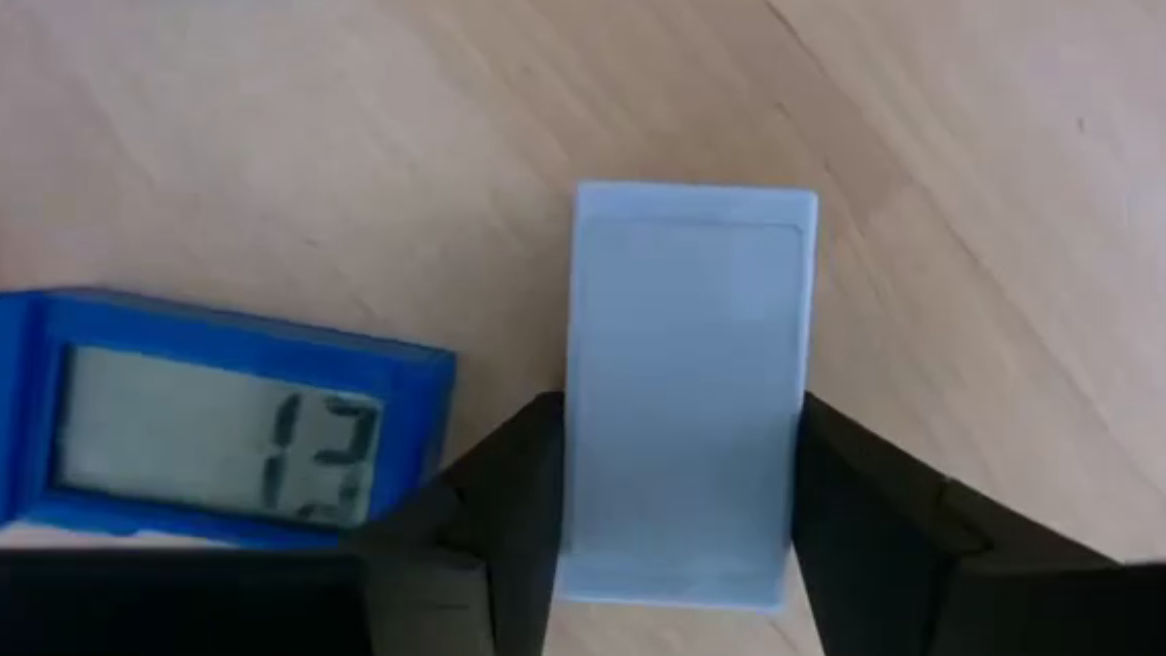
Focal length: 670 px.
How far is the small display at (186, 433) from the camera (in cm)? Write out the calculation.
Physical size: about 4.5 cm
Opposite edges: (62, 414), (374, 462)
Size in pixels = sqrt((374 - 62)^2 + (462 - 414)^2) = 316 px
Distance = focal length * physical size / size in pixels = 670 * 4.5 / 316 = 9.5 cm
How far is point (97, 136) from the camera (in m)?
0.10
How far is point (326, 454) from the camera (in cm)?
9.5
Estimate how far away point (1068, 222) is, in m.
0.11
